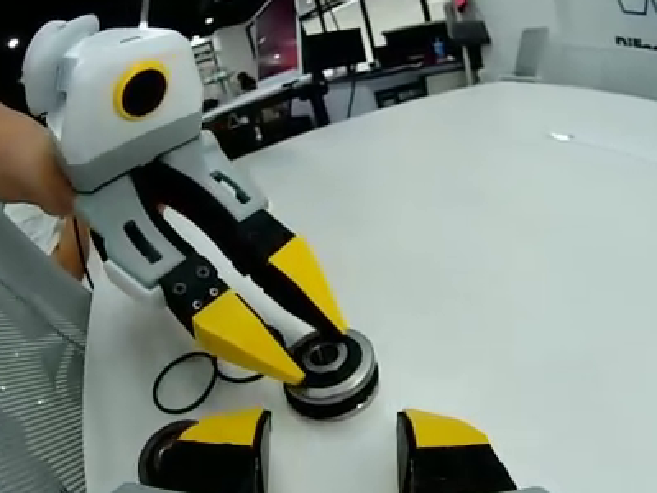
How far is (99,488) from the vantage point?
11.1 centimetres

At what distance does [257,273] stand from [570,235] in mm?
213

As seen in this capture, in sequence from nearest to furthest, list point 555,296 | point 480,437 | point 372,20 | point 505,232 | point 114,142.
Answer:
point 480,437, point 114,142, point 555,296, point 505,232, point 372,20

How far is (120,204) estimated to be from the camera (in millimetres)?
138

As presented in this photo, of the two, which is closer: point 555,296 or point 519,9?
point 555,296

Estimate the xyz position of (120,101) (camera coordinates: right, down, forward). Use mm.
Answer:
(-85, -59, 114)

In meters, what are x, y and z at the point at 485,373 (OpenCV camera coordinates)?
(0.071, 0.058, 0.138)

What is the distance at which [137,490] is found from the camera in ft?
0.163

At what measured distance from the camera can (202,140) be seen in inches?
6.95

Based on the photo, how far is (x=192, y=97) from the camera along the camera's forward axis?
147 millimetres

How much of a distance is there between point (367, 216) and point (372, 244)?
0.161 feet

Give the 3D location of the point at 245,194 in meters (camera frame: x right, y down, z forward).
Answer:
(-0.042, -0.026, 0.169)

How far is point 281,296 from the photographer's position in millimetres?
159

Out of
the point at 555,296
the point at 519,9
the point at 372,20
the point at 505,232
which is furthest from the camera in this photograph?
the point at 372,20

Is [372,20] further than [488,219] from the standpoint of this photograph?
Yes

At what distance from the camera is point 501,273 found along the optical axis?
0.635ft

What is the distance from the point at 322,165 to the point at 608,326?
0.405 metres

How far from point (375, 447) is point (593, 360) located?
0.357ft

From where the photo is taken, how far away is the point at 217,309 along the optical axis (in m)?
0.131

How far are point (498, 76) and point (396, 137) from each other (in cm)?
216.4

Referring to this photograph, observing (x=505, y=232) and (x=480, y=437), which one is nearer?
(x=480, y=437)

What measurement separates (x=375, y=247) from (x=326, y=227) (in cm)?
6.0

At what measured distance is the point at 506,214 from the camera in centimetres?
25.1
